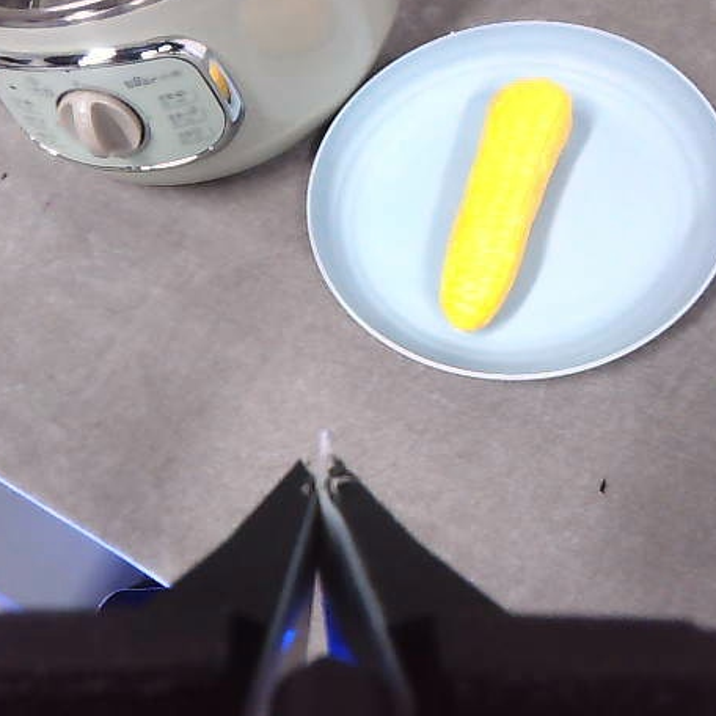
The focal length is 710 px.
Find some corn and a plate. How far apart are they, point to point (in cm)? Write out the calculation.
Corn: at (504, 198), depth ≈ 33.0 cm
Plate: at (653, 231), depth ≈ 34.5 cm
Difference in the image plane ≈ 7.7 cm
Depth difference = 34.5 - 33.0 = 1.5 cm
Distance = sqrt(difference in the image plane^2 + depth difference^2) = sqrt(7.7^2 + 1.5^2) = 7.8 cm
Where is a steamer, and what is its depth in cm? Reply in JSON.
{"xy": [153, 74], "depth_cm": 31.3}
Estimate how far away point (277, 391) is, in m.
0.360
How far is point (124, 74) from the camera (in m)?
0.312
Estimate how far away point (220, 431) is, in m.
0.359
